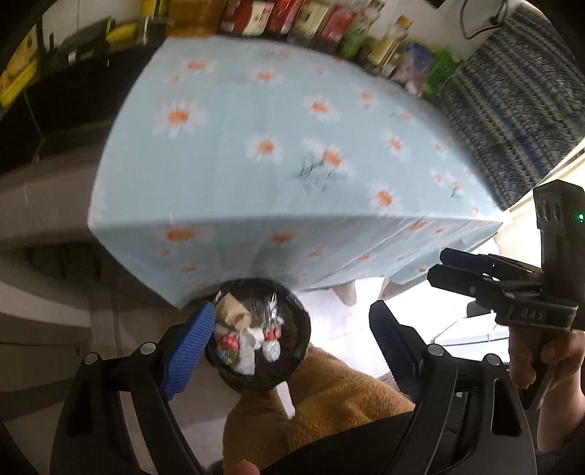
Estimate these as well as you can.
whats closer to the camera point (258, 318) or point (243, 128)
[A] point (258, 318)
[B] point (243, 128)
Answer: [B]
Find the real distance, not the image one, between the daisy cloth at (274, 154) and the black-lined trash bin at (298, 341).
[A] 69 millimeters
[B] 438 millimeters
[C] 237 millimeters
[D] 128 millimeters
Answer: [B]
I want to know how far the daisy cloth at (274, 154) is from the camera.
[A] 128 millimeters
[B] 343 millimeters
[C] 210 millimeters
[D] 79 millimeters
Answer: [C]
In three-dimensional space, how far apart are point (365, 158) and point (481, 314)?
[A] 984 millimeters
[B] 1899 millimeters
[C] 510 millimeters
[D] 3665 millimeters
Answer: [B]
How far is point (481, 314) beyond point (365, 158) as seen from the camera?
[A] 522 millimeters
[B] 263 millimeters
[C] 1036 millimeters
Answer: [C]
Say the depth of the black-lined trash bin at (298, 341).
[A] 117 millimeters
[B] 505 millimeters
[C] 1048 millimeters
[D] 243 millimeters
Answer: [B]
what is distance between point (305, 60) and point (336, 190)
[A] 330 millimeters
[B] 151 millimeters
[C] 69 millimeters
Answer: [A]
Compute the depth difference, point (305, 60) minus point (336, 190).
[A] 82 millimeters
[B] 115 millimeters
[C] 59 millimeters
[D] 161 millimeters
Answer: [B]
